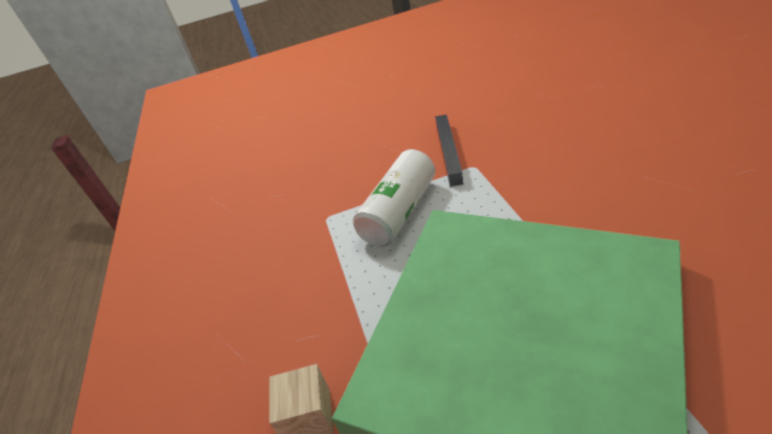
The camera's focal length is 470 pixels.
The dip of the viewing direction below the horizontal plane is 40 degrees.
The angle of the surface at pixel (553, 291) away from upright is 90 degrees.
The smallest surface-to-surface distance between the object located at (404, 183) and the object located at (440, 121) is 16 mm.
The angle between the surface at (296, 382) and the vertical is 90 degrees.
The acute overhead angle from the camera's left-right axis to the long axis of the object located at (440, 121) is 88 degrees.
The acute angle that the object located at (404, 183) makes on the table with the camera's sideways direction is 63 degrees.
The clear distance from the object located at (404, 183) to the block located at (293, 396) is 175 mm.
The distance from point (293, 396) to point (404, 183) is 275 mm.
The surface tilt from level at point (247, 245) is 0 degrees.
